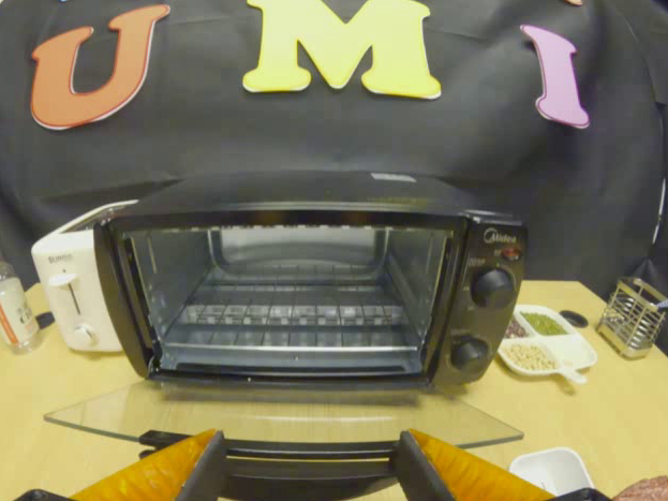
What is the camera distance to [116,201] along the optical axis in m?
0.53

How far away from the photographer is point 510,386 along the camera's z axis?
1.038 feet

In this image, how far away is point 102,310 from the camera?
30.6 cm

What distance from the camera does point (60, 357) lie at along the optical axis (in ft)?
1.04

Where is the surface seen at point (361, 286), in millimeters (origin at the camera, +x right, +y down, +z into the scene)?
(36, 53, 437)

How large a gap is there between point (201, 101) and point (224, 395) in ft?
1.75

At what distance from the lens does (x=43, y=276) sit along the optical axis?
0.28 m

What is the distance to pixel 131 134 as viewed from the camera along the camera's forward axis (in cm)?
50.6

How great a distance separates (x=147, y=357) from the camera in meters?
0.27

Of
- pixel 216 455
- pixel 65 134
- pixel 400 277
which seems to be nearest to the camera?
pixel 216 455

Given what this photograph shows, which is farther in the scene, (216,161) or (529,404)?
(216,161)

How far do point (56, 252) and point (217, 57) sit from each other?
0.47 metres

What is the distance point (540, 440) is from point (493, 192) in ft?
1.75

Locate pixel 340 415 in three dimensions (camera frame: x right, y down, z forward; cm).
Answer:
(0.7, 17.2, 28.3)

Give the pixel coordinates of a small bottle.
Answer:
[6,293]

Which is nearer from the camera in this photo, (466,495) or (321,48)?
(466,495)

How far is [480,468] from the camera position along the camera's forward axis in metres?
0.09

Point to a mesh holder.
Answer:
(631, 320)

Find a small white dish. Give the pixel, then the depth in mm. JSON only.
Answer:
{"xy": [550, 469], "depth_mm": 179}

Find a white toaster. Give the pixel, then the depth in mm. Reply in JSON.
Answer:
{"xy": [77, 290], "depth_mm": 294}

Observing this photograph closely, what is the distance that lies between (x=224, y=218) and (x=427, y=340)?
209mm

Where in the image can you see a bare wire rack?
(291, 321)
